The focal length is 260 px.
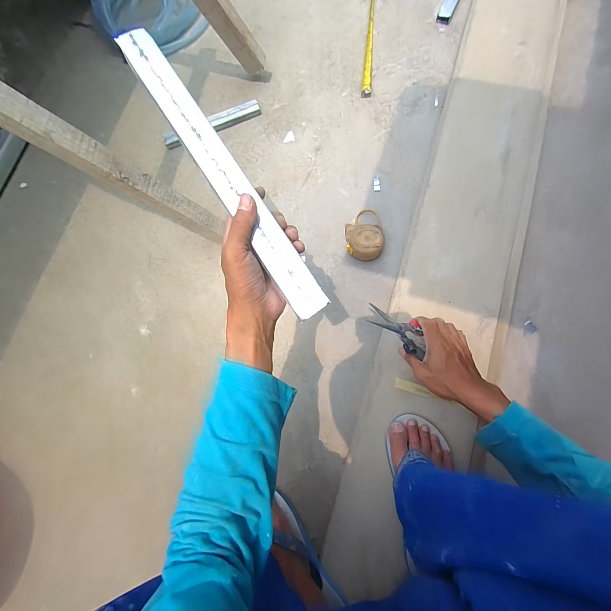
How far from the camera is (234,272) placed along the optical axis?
251 mm

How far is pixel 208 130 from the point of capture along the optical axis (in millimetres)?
278

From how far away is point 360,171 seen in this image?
2.116 feet

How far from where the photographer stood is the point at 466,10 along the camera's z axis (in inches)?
30.01

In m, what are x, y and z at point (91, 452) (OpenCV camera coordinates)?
(-0.434, 0.297, 0.535)

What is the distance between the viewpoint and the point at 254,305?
0.865 feet

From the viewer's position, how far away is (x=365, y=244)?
54.8 cm

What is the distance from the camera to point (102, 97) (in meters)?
0.96

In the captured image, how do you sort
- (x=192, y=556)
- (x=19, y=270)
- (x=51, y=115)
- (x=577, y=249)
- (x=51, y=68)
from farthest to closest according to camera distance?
(x=51, y=68) > (x=19, y=270) > (x=577, y=249) > (x=51, y=115) > (x=192, y=556)

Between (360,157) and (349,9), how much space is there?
539mm

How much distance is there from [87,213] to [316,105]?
0.67m

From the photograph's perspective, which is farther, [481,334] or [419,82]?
[419,82]

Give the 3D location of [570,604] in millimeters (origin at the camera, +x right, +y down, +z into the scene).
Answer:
(129, 145, 128)

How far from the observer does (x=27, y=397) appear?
56.6 centimetres

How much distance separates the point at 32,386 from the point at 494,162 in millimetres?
1131

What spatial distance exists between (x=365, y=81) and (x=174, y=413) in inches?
36.98

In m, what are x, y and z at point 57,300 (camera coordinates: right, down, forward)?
(-0.596, -0.013, 0.636)

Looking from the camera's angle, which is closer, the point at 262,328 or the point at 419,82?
the point at 262,328

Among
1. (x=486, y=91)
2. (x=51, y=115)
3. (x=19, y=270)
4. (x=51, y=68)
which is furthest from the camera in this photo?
(x=51, y=68)

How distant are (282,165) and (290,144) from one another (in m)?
0.07

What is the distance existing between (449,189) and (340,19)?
66.7cm

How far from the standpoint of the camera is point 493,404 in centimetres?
34.2

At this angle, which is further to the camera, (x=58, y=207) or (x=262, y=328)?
(x=58, y=207)
